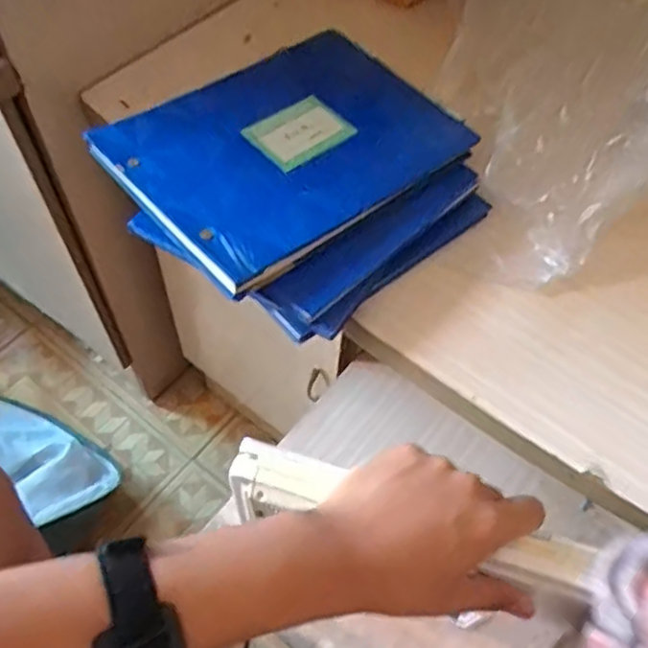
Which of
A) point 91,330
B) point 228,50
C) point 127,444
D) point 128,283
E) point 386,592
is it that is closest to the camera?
point 386,592

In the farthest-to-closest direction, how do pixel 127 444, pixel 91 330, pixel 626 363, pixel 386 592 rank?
pixel 91 330, pixel 127 444, pixel 626 363, pixel 386 592

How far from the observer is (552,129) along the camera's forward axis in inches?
21.76

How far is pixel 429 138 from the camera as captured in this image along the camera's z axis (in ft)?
1.851

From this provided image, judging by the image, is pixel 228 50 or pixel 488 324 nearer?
pixel 488 324

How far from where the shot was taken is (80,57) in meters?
0.619

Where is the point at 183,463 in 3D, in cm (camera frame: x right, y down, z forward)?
(-23.5, 23.4, 109.8)

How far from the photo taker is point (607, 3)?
0.536 metres

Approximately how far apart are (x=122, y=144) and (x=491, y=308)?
322mm

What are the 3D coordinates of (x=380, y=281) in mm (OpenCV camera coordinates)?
(44, -33, 511)

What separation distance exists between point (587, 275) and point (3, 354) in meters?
1.052

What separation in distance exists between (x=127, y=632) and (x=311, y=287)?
27.0 centimetres

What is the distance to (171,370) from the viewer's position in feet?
3.734

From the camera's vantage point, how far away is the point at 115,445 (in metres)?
1.109

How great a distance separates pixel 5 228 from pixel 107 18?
81.0cm

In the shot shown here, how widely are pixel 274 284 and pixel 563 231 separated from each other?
23.7cm

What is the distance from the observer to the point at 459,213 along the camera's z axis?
554mm

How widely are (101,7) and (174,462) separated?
0.722m

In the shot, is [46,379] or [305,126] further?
[46,379]

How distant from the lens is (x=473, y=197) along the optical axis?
563 millimetres

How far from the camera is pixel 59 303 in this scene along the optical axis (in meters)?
1.448

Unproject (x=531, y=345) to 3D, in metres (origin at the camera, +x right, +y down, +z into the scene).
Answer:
(0.161, 0.017, 0.508)

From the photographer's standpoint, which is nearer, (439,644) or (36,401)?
(439,644)
